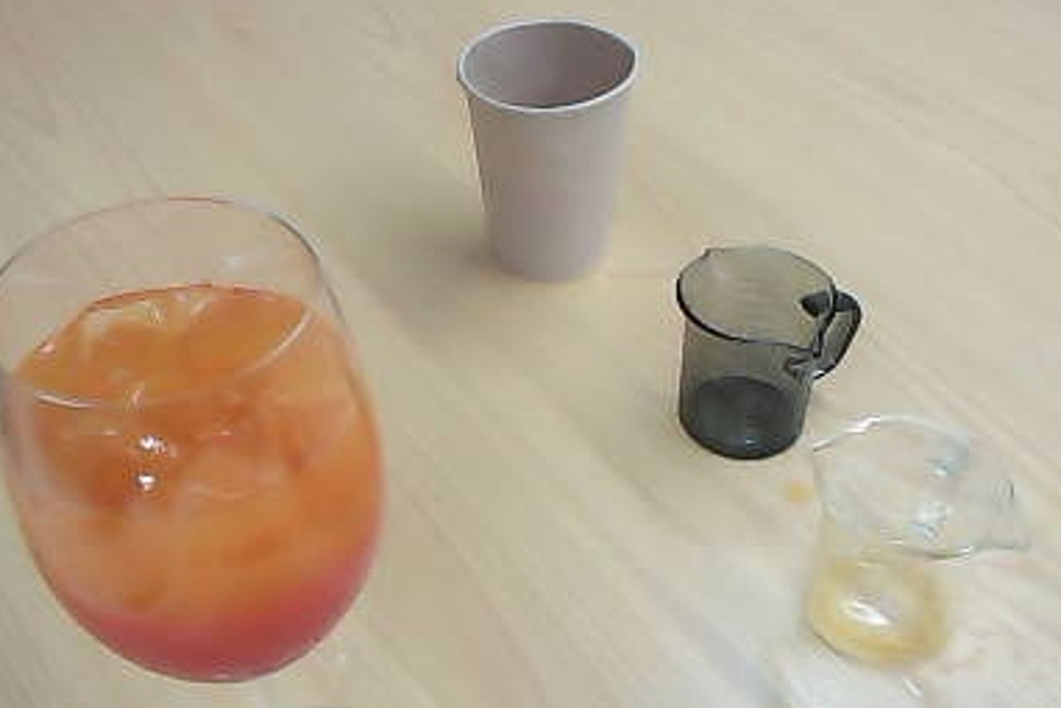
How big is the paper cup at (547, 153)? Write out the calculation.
Real size ~ 11.1 cm
Edge pixels: (547, 20), (547, 280)
Size in pixels = 280 - 20 = 260 px
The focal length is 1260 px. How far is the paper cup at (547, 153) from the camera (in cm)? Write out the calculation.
Depth = focal length * real size / size in pixels = 1260 * 11.1 / 260 = 53.8 cm
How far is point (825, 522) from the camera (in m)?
0.46
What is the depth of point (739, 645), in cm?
42.4
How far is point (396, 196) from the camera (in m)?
0.62
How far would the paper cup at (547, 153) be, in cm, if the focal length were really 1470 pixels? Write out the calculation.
Depth = focal length * real size / size in pixels = 1470 * 11.1 / 260 = 62.8 cm
